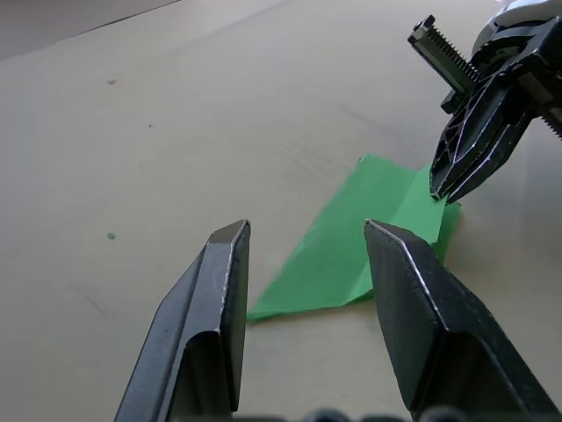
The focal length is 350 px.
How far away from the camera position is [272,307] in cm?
15.9

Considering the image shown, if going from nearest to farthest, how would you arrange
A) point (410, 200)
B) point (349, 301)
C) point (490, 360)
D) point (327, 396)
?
point (490, 360)
point (327, 396)
point (349, 301)
point (410, 200)

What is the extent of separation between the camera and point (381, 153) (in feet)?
0.809

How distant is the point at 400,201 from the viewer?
0.221 metres

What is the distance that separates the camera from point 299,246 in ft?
0.611

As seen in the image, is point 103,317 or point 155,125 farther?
point 155,125

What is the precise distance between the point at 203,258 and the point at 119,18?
293mm

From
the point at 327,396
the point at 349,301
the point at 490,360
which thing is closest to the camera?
the point at 490,360

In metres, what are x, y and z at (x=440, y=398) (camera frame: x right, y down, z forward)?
(0.030, 0.036, 0.065)

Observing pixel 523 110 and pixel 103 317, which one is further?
pixel 523 110

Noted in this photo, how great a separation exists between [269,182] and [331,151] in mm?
56

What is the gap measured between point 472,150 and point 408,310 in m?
0.136

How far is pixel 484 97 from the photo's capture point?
0.181m

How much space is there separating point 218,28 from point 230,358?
31.0 cm

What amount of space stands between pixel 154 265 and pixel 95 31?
0.216m

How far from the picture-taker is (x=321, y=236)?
194 mm

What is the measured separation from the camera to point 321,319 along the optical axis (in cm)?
15.9

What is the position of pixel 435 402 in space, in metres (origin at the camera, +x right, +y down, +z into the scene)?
(0.030, 0.037, 0.065)

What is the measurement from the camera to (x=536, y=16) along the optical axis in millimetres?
175

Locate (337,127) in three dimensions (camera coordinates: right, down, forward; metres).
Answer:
(0.042, -0.061, 0.255)

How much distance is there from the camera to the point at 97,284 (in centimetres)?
14.8

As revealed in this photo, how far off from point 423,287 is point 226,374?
0.133ft

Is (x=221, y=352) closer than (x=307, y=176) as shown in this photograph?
Yes
